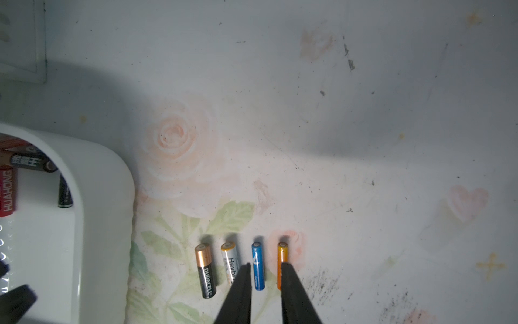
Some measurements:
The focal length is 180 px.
Query: Give the horizontal offset in the image from the fingertips to the yellow battery near (283, 245). Spell it out.
Result: Two centimetres to the right
Query: The blue battery near (256, 246) within 10 centimetres of the fingers' ends?
Result: Yep
Query: would 3 centimetres of forward travel leave the gripper short of the yellow battery near (283, 245)
Result: Yep
